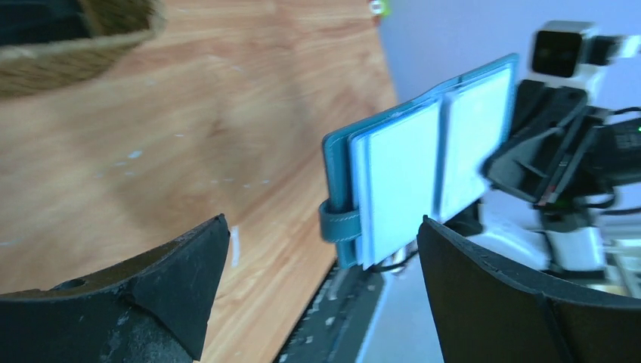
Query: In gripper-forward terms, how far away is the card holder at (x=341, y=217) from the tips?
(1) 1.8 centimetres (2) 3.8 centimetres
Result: 1
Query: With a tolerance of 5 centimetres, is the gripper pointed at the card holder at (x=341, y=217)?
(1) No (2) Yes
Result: 2
